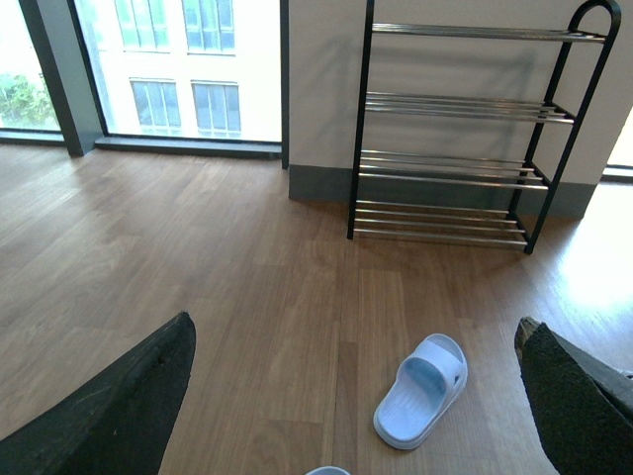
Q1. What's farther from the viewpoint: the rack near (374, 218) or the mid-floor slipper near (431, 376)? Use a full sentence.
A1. Seen from the camera, of the rack near (374, 218) and the mid-floor slipper near (431, 376) the further one is the rack.

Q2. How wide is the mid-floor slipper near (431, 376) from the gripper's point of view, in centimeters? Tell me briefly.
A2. The mid-floor slipper near (431, 376) is roughly 9.4 cm across.

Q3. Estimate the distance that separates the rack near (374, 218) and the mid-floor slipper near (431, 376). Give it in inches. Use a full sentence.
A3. The 3D distance between the rack near (374, 218) and the mid-floor slipper near (431, 376) comes to 24.5 in.

